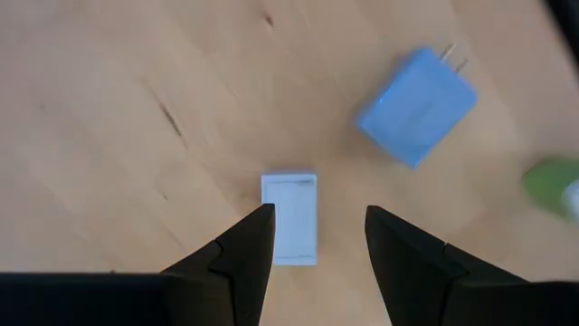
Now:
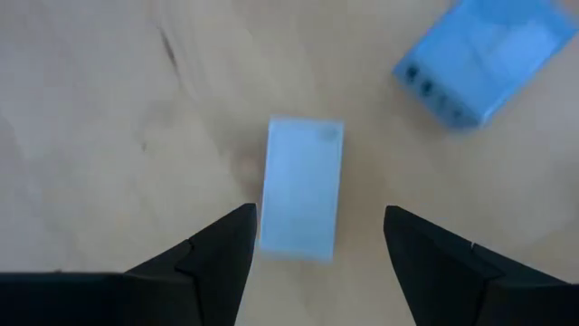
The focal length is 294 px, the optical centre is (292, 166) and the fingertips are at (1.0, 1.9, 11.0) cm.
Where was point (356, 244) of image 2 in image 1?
[334, 250]
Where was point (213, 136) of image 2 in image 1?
[217, 184]
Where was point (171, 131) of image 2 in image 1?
[183, 183]
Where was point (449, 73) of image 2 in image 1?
[389, 137]
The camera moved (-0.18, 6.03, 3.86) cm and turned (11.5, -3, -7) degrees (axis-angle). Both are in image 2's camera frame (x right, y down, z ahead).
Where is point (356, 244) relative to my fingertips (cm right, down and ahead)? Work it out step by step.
In image 1: (334, 250)
Lens distortion: small
Corrected for the turn = (334, 250) rotated by (-11.5, 3, 7) degrees = (339, 326)
Shift in y = 326 - 244 = 82 px
Pixels from centre = 326 - 166 = 160 px
Depth = (focal length × move down - pixels from centre × move ahead) / shift = (294 × 6.03 - 160 × 3.86) / 82 = (1772.82 - 617.6) / 82 = 1155.22 / 82 = 14.1 cm
Right of the camera = (x - centre x) × depth / focal length = (356 - 292) × 14.1 / 294 = 3.1 cm
Down from the camera = (y - centre y) × depth / focal length = (244 - 166) × 14.1 / 294 = 3.7 cm
Offset = (right, down, depth) - fingertips = (3.1, 3.7, 14.1) - (1.0, 1.9, 11.0) = (2.1, 1.8, 3.1) cm
Between the fingers? no
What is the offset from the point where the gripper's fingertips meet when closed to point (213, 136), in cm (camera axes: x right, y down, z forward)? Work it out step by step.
In image 1: (217, 184)
Lens distortion: small
Corrected for the turn = (217, 184) rotated by (-11.5, 3, 7) degrees = (226, 235)
Shift in y = 235 - 136 = 99 px
Pixels from centre = 235 - 166 = 69 px
Depth = (focal length × move down - pixels from centre × move ahead) / shift = (294 × 6.03 - 69 × 3.86) / 99 = (1772.82 - 266.34) / 99 = 1506.48 / 99 = 15.2 cm
Right of the camera = (x - centre x) × depth / focal length = (213 - 292) × 15.2 / 294 = -4.1 cm
Down from the camera = (y - centre y) × depth / focal length = (136 - 166) × 15.2 / 294 = -1.6 cm
Offset = (right, down, depth) - fingertips = (-4.1, -1.6, 15.2) - (1.0, 1.9, 11.0) = (-5.1, -3.5, 4.2) cm
Between the fingers? no
